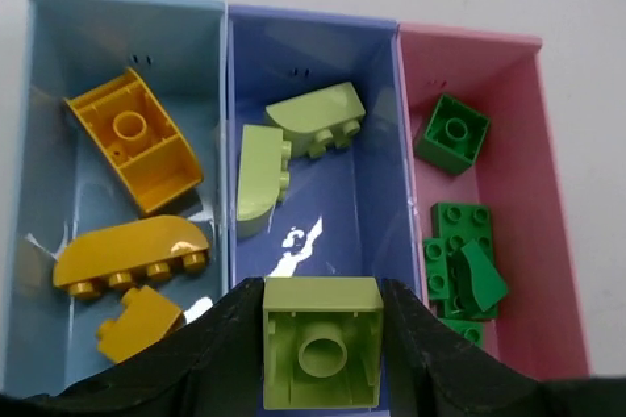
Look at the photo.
Query: So how far away from us is the pink bin at pixel (488, 71) in this picture?
Result: About 26.5 cm.
Query: Test: the green brick at pixel (450, 141) width greater than 2 cm?
Result: Yes.
Query: What distance is the green brick at pixel (450, 141) from the camera at?
Result: About 28.3 cm.
Query: How far away does the light blue bin at pixel (88, 34) sit from the point where this was shot?
Result: About 21.7 cm.
